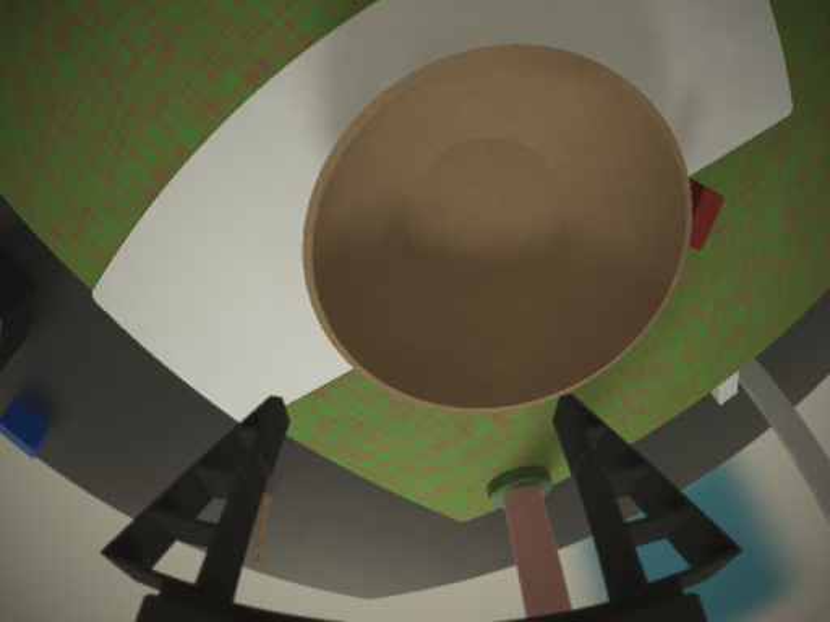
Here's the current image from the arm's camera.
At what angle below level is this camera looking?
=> 54°
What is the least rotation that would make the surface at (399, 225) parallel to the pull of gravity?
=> 55°
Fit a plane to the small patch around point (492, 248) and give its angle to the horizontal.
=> 0°
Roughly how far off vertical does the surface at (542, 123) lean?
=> 50°
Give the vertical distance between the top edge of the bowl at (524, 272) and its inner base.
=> 0.074 meters
